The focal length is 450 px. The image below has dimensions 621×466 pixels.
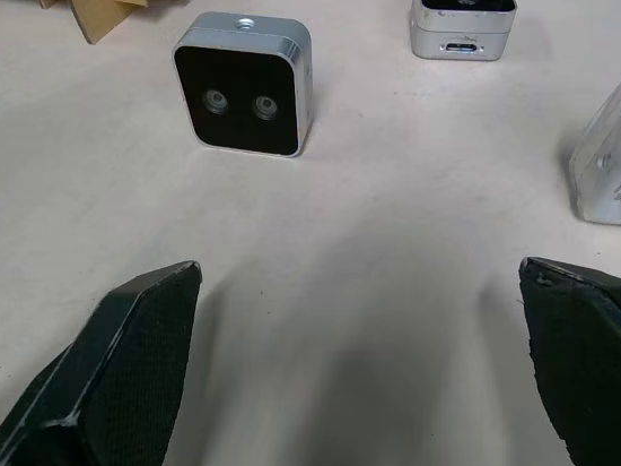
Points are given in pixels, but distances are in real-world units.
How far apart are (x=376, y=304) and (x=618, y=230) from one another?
78 millimetres

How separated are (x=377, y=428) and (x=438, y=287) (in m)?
0.041

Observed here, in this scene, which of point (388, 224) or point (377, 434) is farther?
point (388, 224)

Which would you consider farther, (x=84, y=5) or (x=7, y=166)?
(x=84, y=5)

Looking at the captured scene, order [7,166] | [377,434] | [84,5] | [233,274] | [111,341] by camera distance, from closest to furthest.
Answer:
1. [111,341]
2. [377,434]
3. [233,274]
4. [7,166]
5. [84,5]

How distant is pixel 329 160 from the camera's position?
0.155 m

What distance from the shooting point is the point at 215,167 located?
0.154 metres

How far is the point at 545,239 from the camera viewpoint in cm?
13.0

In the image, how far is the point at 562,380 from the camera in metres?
0.078

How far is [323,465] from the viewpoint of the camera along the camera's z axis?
0.304 feet

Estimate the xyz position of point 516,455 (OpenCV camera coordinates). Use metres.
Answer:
(0.044, 0.047, 0.092)

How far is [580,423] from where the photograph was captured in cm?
7.2

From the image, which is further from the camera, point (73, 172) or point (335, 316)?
point (73, 172)

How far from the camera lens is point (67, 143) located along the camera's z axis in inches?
6.40

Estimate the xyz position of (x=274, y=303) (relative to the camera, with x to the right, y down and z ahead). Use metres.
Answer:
(-0.009, 0.019, 0.118)

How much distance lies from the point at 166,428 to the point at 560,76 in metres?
0.187

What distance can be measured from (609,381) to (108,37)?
0.224 metres

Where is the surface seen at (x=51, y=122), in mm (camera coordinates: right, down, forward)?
(-96, -41, 166)

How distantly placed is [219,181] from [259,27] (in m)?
0.049

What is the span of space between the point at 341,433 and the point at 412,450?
0.051 feet

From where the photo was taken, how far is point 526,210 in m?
0.137

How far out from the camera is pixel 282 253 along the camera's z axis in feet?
0.424

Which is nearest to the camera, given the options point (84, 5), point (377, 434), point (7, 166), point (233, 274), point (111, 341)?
point (111, 341)
